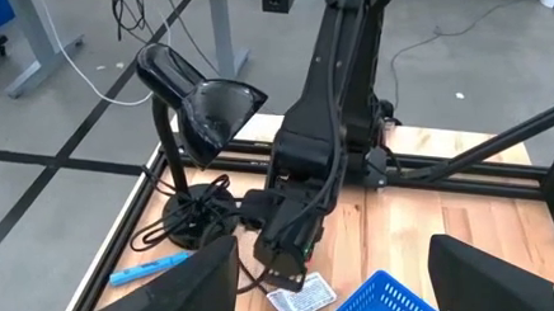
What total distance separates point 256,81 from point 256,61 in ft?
0.797

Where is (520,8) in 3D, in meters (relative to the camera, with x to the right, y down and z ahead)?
(2.116, -1.281, 3.528)

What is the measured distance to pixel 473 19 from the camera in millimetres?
3368

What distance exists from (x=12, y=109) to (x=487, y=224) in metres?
2.664

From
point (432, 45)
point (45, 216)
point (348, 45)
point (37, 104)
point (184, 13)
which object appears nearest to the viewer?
point (348, 45)

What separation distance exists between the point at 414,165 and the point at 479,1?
3504 mm

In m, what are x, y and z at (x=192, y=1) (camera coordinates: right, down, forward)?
(-0.691, -1.262, 3.529)

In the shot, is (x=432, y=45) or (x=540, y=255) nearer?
(x=540, y=255)

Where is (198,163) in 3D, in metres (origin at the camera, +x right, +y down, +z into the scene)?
(-0.096, 0.010, 0.518)

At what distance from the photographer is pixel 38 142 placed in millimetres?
2277

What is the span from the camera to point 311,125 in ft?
1.445

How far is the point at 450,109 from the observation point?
245.3cm

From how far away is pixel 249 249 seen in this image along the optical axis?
0.671 metres

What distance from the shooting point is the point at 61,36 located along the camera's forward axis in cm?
317.9

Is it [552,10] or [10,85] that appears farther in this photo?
[552,10]

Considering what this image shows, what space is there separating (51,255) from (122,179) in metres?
0.473

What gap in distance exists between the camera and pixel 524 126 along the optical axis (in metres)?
0.643

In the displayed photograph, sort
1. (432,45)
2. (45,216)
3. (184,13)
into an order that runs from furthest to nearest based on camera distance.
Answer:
(184,13) > (432,45) > (45,216)

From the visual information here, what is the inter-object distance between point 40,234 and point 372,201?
162.1cm

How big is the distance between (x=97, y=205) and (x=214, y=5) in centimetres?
119.8

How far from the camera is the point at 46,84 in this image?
8.886ft

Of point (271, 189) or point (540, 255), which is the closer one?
point (271, 189)

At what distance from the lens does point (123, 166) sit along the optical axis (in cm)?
211.0
